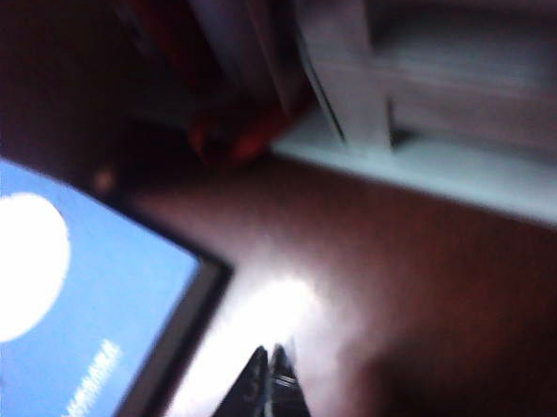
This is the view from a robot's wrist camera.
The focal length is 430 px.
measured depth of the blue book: 15.9 centimetres
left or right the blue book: Left
